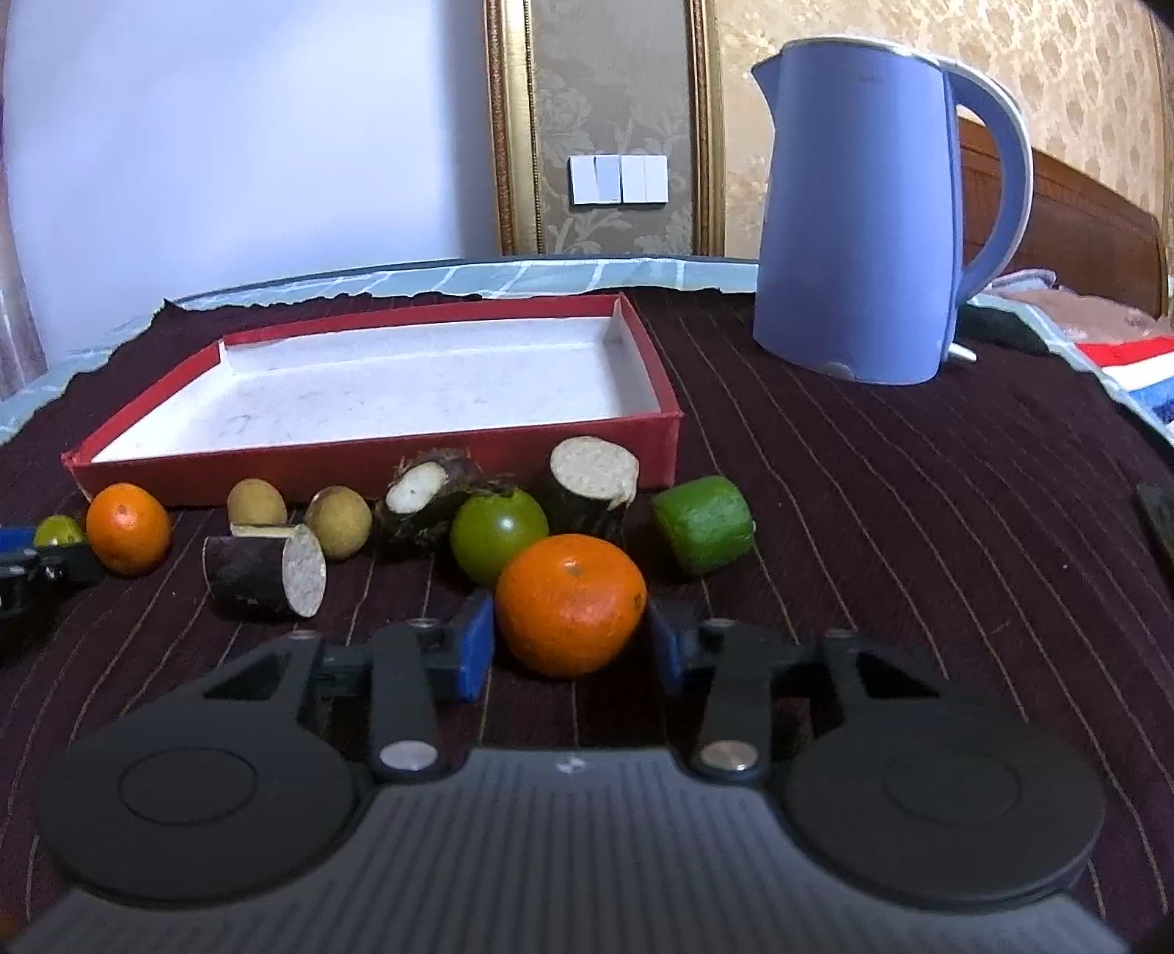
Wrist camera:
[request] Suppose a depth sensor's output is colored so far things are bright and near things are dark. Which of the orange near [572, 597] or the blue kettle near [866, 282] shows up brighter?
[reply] the blue kettle
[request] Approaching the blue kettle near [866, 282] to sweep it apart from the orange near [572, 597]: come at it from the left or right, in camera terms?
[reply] left
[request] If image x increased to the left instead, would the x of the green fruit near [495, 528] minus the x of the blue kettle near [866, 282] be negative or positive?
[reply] positive
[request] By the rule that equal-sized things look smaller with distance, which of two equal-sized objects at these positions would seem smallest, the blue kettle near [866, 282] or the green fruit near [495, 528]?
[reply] the blue kettle
